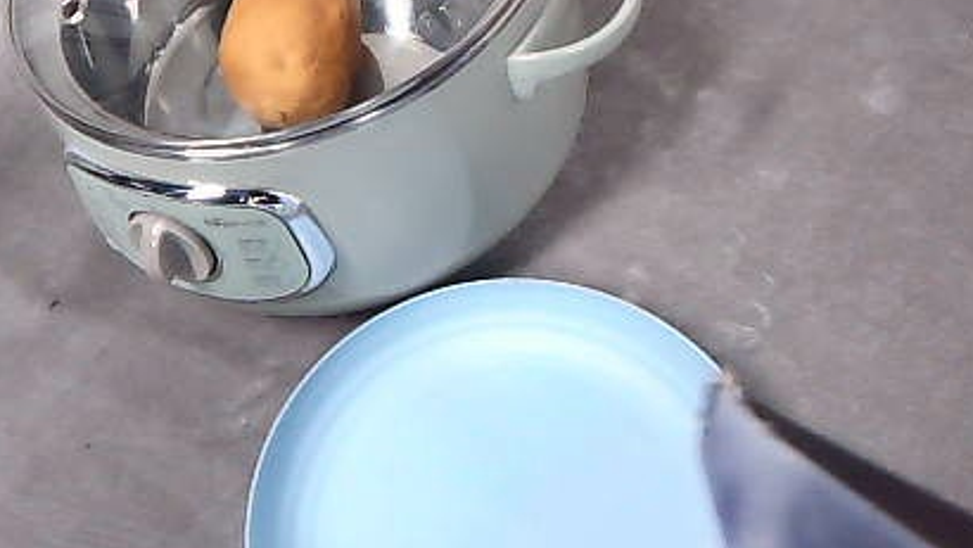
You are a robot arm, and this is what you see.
forward reach from fingertips to the potato seen at (288, 39) (centimetres): 35
required lateral move for the potato seen at (288, 39): left
